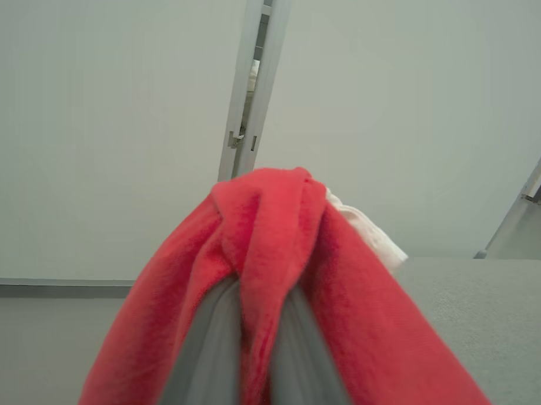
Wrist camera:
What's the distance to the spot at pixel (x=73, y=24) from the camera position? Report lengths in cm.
Somewhere near 50.6 centimeters.
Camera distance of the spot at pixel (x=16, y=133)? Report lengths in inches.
I'd say 21.3 inches.
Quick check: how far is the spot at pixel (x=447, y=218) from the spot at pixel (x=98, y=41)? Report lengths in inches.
That's roughly 39.7 inches.
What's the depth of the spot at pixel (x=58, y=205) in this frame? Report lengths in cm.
Looks like 61.5 centimeters.
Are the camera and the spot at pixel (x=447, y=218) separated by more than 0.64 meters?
Yep
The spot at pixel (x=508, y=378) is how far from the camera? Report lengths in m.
Roughly 0.326 meters.
